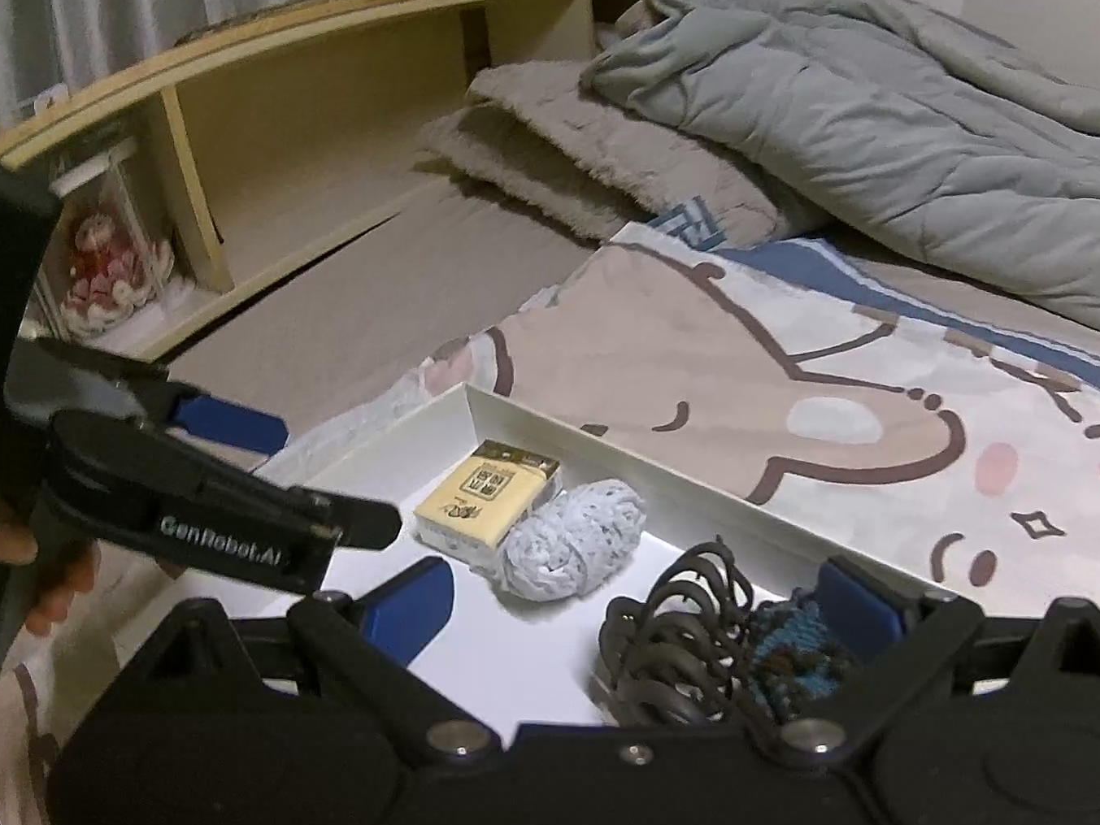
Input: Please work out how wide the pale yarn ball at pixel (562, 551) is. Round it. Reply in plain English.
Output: Probably around 5 centimeters.
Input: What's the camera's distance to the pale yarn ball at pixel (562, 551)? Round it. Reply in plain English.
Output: Maybe 28 centimeters.
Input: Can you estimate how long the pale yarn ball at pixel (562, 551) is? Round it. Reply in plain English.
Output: Somewhere around 8 centimeters.
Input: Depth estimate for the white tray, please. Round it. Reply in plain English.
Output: Looks like 27 centimeters.
